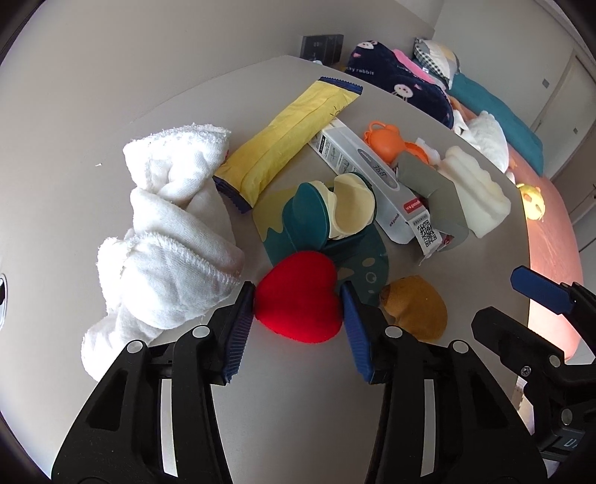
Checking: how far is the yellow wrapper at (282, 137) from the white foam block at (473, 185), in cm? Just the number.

16.5

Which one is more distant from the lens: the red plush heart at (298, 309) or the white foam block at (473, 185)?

white foam block

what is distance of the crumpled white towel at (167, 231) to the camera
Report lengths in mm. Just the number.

84

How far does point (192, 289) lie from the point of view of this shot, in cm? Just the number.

8.9

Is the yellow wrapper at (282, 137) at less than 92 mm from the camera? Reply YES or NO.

NO

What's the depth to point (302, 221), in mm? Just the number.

128

